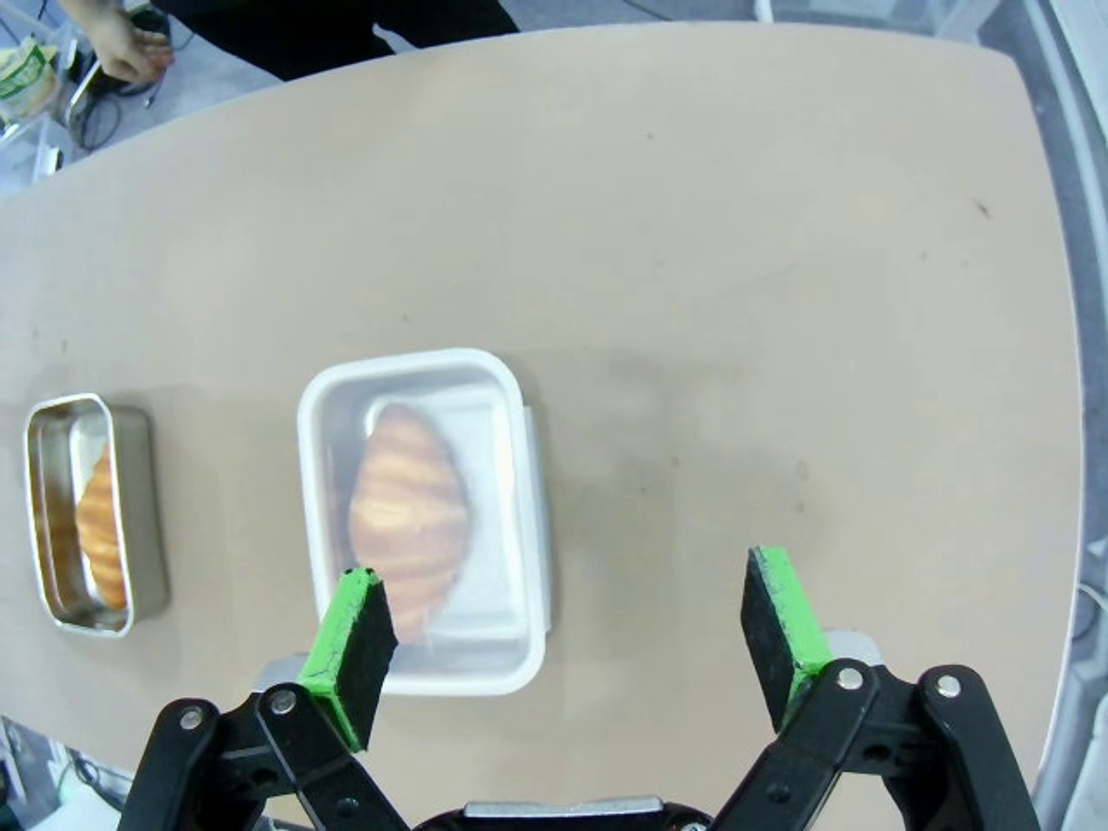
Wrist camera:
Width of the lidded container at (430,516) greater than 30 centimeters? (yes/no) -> no
